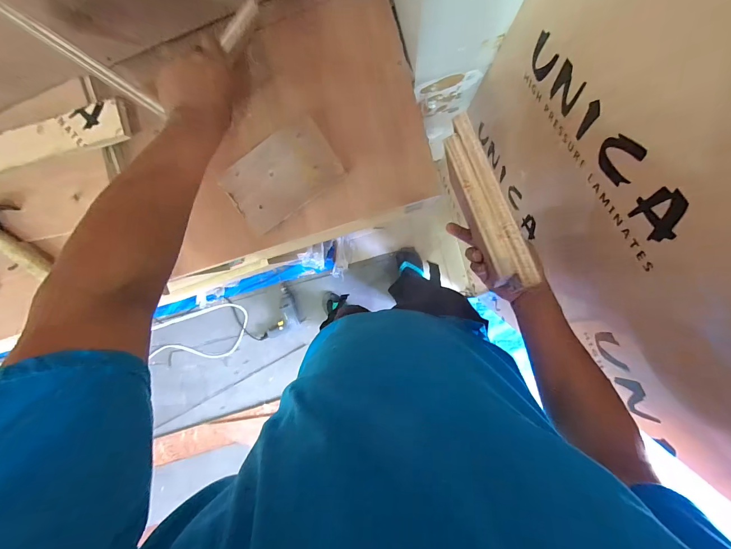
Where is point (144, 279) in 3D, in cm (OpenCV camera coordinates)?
(-20.4, 0.4, 28.8)

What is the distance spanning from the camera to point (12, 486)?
15.4cm

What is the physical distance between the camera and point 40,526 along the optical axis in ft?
0.494

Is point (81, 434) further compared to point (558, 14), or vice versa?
point (558, 14)

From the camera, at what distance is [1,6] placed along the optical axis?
1.081 ft

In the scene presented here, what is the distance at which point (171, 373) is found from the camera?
5.257 feet

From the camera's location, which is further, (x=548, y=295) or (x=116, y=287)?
(x=548, y=295)

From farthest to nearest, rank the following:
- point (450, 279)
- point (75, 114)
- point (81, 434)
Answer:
point (450, 279) → point (75, 114) → point (81, 434)

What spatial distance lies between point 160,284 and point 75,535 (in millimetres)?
205

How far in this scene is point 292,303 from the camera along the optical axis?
4.795ft

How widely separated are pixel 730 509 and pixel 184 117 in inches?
26.40

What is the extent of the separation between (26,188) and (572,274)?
971 millimetres

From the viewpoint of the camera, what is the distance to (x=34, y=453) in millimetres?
168

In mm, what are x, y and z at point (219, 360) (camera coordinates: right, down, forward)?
(-735, 433, 1568)

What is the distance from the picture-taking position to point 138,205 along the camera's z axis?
0.942 ft

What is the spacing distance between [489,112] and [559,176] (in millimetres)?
281

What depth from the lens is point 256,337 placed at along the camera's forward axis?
4.969 ft

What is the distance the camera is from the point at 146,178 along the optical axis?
29.9 cm

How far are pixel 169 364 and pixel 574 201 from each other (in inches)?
70.95

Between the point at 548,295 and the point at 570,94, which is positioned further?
the point at 548,295

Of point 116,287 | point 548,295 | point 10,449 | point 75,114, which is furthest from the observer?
point 75,114

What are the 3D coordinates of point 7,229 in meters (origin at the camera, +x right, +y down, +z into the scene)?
(-0.666, -0.083, 0.580)

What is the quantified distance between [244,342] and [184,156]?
4.453 feet
